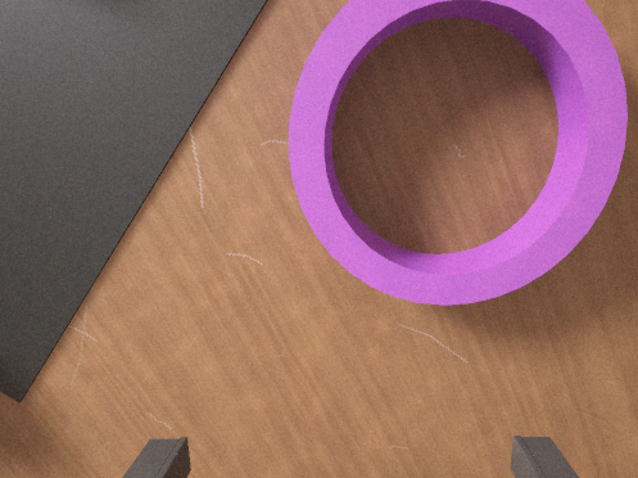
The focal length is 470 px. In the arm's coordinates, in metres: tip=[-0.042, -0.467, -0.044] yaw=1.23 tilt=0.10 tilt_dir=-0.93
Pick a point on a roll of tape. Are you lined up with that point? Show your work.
Roll of tape: at (568, 185)
Spot straight below the gripper: (358, 365)
Error right in the picture ~ 0.065 m
Error up in the picture ~ 0.075 m
Picture right, in the arm's axes = (cos(yaw), sin(yaw)) = (cos(1.23), sin(1.23)) = (0.334, 0.942)
Picture up, in the arm's axes = (-sin(yaw), cos(yaw)) = (-0.942, 0.334)
Move = error right * picture right + error up * picture up = 0.065 * (0.334, 0.942) + 0.075 * (-0.942, 0.334) = (-0.049, 0.086) m
Target = tip + move = (-0.042, -0.467) + (-0.049, 0.086) = (-0.091, -0.381) m
Length of the move = sqrt((-0.049)**2 + 0.086**2) = 0.099 m
Lined up (within 0.02 m)? 0.099 >= 0.02, so no
